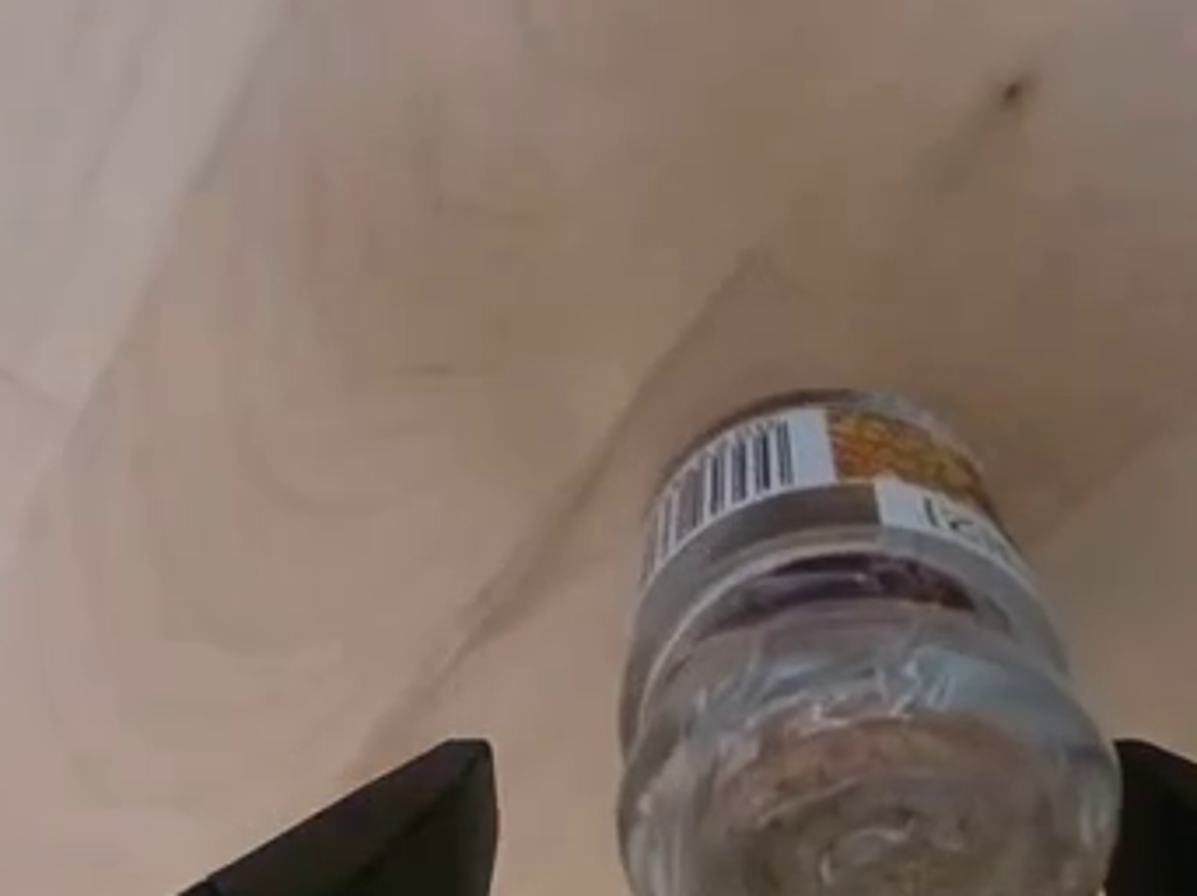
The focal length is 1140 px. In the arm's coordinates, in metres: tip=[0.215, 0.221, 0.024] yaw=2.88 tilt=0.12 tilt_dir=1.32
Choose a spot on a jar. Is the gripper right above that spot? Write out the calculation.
Jar: pixel (862, 747)
Where the gripper would land: (793, 806)
Error right in the image ≈ 0.001 m
Error up in the image ≈ 0.025 m
Image right, in the arm's axes = (cos(yaw), sin(yaw)) = (cos(2.88), sin(2.88)) = (-0.966, 0.259)
Image up, in the arm's axes = (-sin(yaw), cos(yaw)) = (-0.259, -0.966)
Move = error right × image right + error up × image up = 0.001 × (-0.966, 0.259) + 0.025 × (-0.259, -0.966) = (-0.007, -0.024) m
Target = tip + move = (0.215, 0.221) + (-0.007, -0.024) = (0.208, 0.197) m
Length of the move = √((-0.007)² + (-0.024)²) = 0.025 m
Lined up (within 0.02 m)? 0.025 ≥ 0.02, so no
